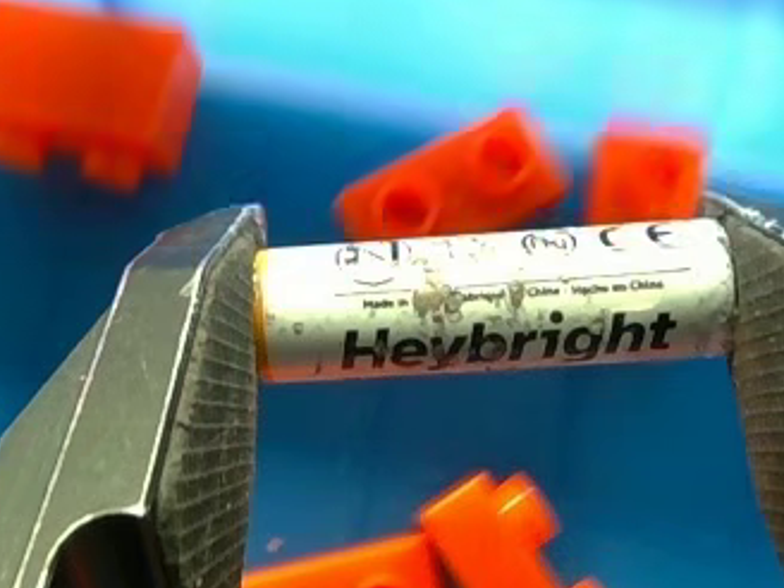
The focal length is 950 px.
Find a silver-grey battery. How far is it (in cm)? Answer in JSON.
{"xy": [586, 295], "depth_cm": 9.4}
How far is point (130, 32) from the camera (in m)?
0.145
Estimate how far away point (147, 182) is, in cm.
15.0
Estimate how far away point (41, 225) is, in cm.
14.8
